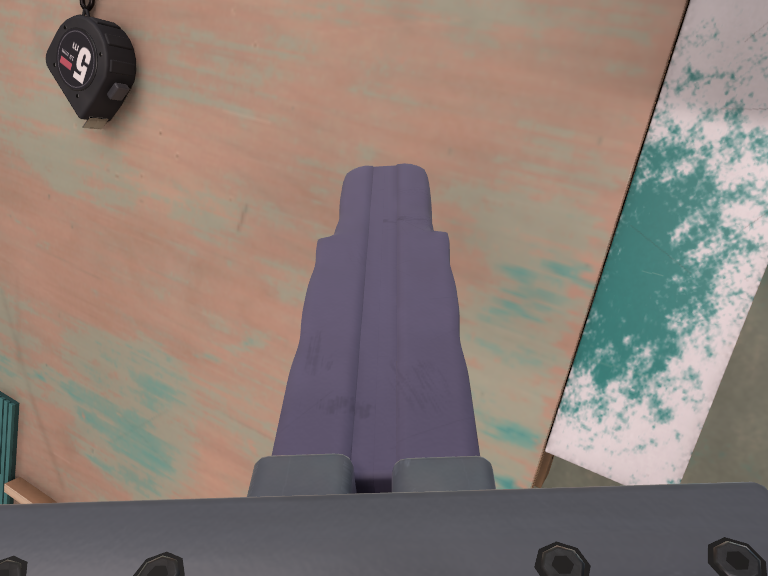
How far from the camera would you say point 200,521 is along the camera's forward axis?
0.062 m

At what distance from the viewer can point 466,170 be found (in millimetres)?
439

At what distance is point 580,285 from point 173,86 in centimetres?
38.8

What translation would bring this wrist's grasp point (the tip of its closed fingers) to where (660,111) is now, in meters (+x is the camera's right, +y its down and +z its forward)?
(0.167, -0.082, 0.211)

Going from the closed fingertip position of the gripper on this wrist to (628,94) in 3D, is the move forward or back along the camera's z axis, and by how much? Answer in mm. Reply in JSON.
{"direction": "forward", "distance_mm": 218}

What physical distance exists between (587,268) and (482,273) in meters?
0.073

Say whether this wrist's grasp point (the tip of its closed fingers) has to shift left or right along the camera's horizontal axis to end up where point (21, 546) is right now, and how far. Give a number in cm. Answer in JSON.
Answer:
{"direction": "left", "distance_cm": 3.7}

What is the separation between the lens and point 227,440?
0.588m

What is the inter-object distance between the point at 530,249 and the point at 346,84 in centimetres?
18.7

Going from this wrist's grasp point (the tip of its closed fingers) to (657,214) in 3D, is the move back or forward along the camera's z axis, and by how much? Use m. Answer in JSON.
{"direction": "forward", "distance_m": 0.221}

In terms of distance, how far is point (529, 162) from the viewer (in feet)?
1.372

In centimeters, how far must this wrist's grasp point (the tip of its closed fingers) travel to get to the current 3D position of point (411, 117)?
30.3

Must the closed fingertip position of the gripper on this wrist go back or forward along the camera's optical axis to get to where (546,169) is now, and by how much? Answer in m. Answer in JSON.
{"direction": "forward", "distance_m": 0.247}

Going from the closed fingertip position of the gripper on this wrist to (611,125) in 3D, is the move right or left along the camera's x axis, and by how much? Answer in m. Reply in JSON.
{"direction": "right", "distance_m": 0.142}

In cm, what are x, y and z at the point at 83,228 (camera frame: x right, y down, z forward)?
(-30.6, -6.1, 63.4)

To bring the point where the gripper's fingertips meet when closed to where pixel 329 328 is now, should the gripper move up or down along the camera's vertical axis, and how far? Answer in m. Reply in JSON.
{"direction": "down", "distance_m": 0.032}

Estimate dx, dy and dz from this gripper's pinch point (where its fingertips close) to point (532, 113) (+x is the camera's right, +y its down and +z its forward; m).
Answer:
(0.098, -0.091, 0.246)

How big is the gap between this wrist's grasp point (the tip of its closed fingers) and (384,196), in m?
0.021

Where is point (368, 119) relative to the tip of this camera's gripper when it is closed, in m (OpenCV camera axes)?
(-0.013, -0.102, 0.302)

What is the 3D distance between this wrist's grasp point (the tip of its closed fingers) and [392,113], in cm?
31.0
